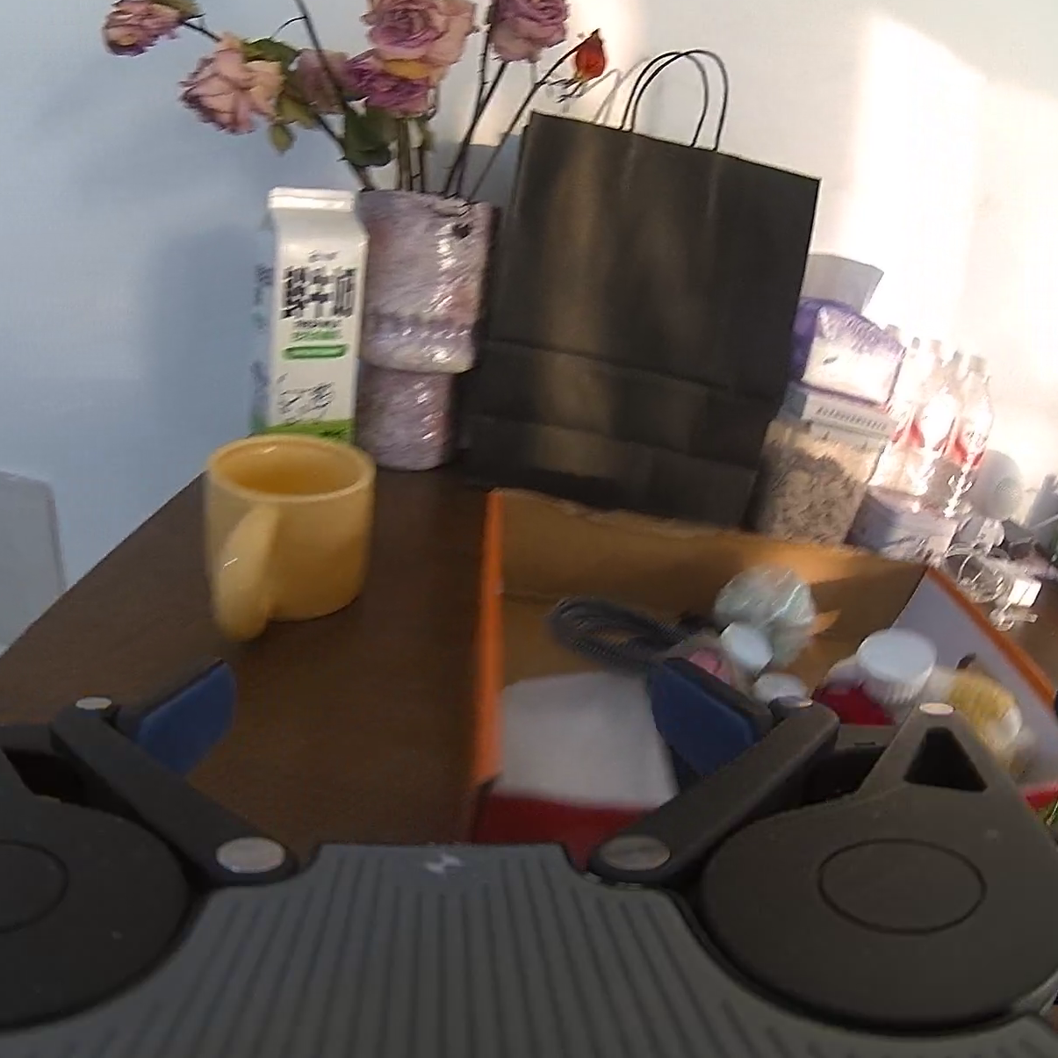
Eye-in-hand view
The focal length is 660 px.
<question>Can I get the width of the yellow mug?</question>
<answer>9.4 cm</answer>
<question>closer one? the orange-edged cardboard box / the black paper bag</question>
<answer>the orange-edged cardboard box</answer>
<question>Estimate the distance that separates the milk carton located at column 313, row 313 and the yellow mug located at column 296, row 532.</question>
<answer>22.2 cm</answer>
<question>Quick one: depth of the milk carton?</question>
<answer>48.3 cm</answer>
